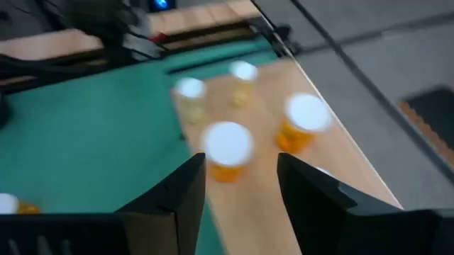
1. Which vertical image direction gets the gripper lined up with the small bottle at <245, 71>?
up
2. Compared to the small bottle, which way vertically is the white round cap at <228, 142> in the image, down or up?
down
